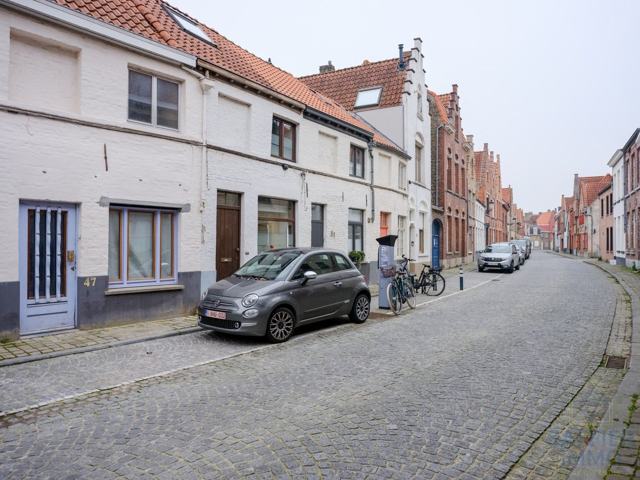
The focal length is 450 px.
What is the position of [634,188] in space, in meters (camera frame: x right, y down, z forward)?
(18.49, -3.01, 26.50)

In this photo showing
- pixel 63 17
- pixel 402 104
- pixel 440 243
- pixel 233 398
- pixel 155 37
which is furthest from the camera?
pixel 440 243

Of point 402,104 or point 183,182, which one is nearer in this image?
point 183,182

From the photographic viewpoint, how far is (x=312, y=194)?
15.0 m

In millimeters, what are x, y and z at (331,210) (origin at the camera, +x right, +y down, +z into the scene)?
(403, -1034, 16031)

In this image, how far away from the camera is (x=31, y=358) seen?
677 centimetres

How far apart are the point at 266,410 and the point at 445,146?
25.5 m

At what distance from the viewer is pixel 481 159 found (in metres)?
48.0

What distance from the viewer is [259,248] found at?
13117 mm

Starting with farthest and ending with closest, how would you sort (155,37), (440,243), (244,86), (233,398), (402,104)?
(440,243) > (402,104) > (244,86) > (155,37) > (233,398)

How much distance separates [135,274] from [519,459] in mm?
8387

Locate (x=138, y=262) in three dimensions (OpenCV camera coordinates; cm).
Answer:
(-399, 50, 991)

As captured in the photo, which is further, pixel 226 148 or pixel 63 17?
pixel 226 148

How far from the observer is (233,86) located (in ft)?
39.0

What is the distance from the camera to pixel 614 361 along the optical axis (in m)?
6.80

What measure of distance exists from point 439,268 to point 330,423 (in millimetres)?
11579

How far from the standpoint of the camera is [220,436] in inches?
162

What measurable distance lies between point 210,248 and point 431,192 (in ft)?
60.9

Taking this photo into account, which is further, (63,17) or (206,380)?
(63,17)

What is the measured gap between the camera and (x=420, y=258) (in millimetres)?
23969

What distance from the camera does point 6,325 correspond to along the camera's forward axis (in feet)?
25.1

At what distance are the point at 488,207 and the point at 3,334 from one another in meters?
50.5

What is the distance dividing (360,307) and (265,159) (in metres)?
5.27
